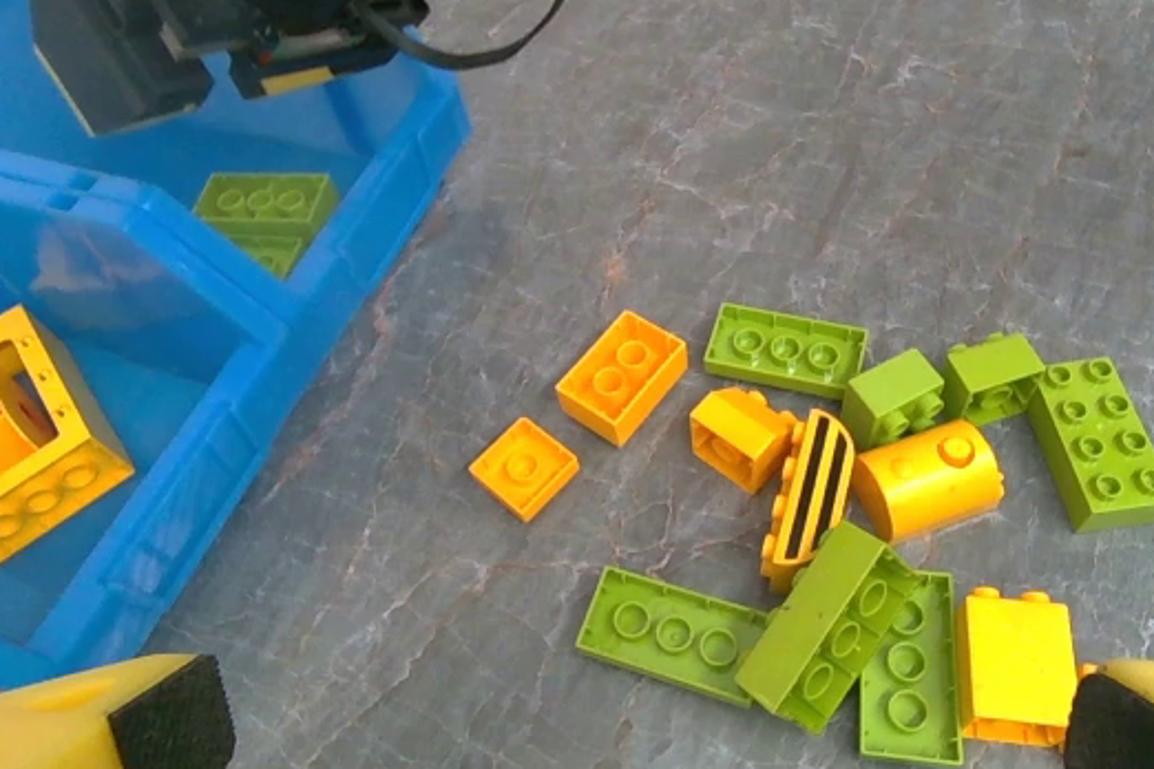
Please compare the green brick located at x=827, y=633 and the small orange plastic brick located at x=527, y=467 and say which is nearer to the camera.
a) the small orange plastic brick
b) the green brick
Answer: b)
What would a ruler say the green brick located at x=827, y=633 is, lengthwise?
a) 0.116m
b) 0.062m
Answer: b)
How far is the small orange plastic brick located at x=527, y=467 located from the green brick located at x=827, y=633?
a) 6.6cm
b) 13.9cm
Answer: b)
